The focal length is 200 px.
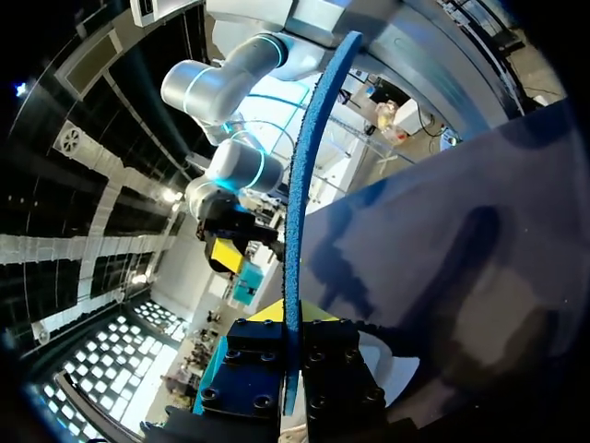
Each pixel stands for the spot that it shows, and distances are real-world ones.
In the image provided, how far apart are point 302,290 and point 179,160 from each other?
720.7cm

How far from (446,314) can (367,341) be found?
92mm

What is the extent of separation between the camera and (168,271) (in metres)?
6.276

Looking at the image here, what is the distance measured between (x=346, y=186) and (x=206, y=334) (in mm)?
7115

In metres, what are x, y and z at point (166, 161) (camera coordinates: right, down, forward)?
(-4.363, -2.196, 5.398)

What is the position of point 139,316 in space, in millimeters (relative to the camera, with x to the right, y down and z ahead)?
(-6311, 3686, 5481)

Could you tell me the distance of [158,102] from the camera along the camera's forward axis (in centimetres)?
342.5

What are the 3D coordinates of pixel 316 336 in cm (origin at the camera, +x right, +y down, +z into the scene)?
(1.0, 4.6, 7.2)

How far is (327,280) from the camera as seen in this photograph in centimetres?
44.2

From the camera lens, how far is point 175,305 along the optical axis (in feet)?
20.579

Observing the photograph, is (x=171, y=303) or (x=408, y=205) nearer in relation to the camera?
(x=408, y=205)

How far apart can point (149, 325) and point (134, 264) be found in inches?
100.99

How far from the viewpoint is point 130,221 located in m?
4.810

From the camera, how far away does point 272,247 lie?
0.307 metres

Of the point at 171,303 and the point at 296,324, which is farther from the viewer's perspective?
the point at 171,303

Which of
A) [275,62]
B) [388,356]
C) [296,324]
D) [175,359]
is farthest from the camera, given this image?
[175,359]

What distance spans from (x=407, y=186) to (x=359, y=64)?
411mm

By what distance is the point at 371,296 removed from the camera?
0.277 metres

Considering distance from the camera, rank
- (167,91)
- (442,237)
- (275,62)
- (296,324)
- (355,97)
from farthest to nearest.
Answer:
(355,97)
(275,62)
(167,91)
(442,237)
(296,324)

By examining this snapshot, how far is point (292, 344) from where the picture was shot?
0.255 ft

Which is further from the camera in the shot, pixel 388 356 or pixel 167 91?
pixel 167 91

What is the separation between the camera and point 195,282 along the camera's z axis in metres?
6.402

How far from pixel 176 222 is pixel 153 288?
2978 millimetres
